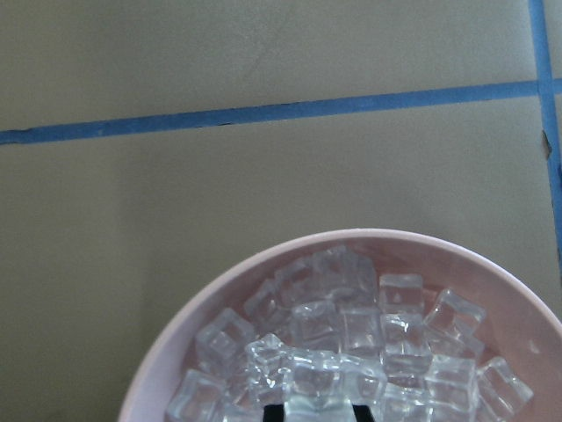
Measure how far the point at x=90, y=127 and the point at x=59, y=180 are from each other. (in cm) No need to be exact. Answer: ~4 cm
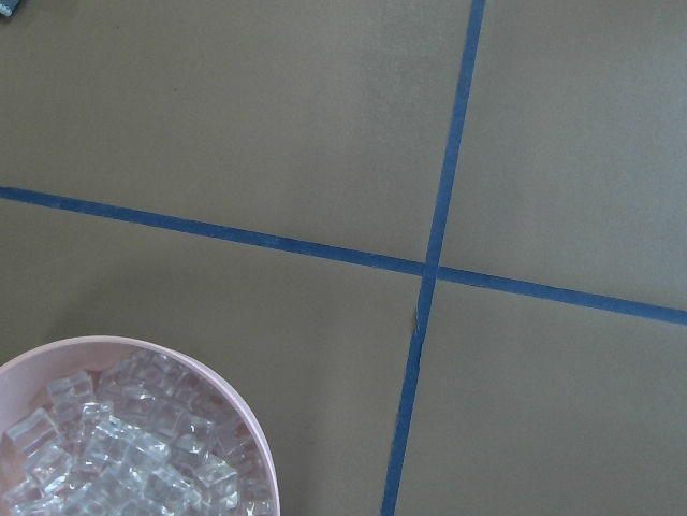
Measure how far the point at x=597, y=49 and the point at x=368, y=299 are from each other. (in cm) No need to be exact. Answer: ~26 cm
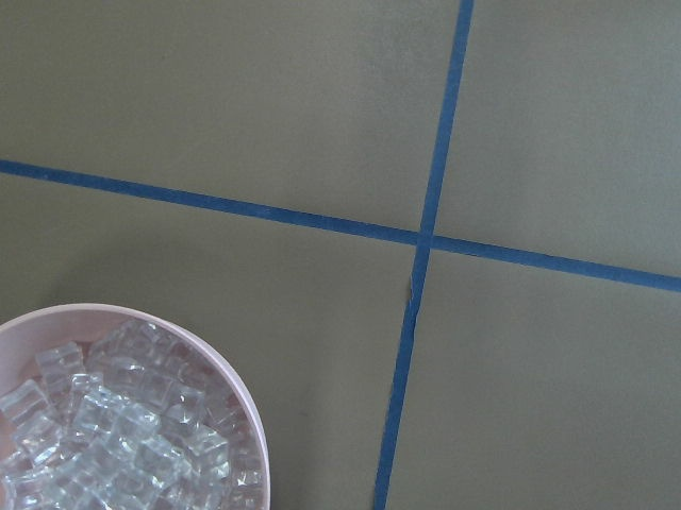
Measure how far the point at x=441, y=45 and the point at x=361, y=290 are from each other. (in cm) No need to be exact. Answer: ~19 cm
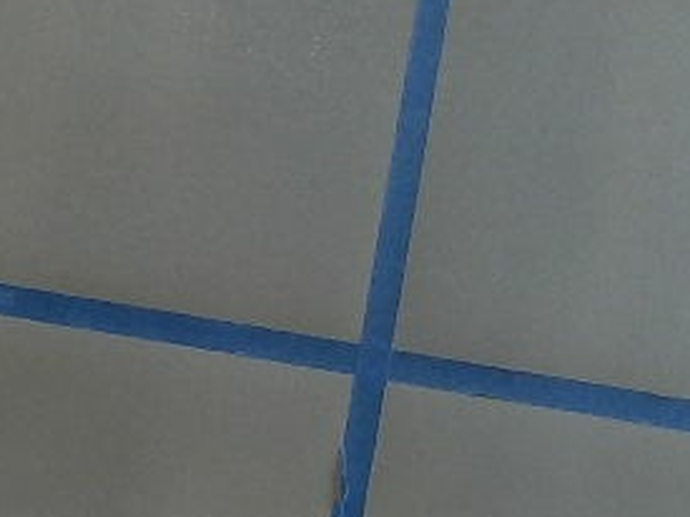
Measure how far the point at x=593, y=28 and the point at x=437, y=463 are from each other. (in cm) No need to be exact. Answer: ~15 cm
